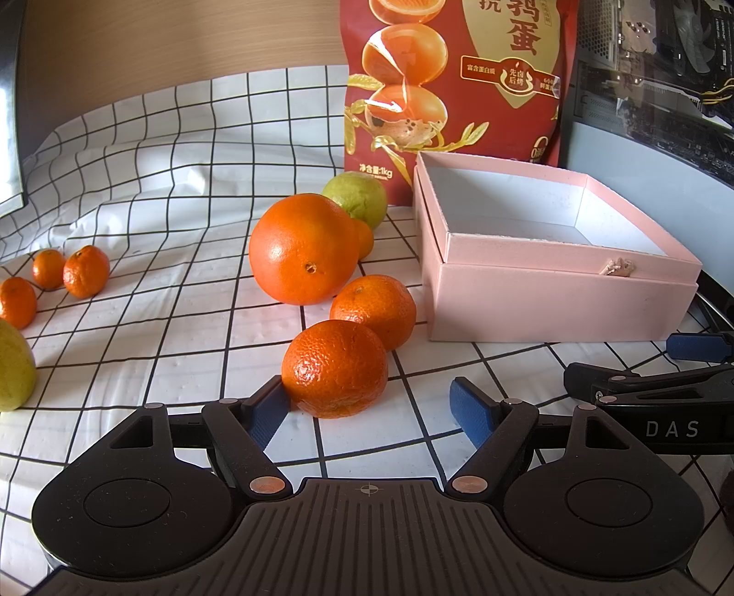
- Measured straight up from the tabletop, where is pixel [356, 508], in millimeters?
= 72
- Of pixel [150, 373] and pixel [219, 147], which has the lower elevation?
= pixel [150, 373]
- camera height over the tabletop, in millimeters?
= 134
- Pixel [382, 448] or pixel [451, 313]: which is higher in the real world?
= pixel [451, 313]
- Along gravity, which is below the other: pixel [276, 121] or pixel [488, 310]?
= pixel [488, 310]
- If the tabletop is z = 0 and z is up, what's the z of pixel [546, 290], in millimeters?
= 39
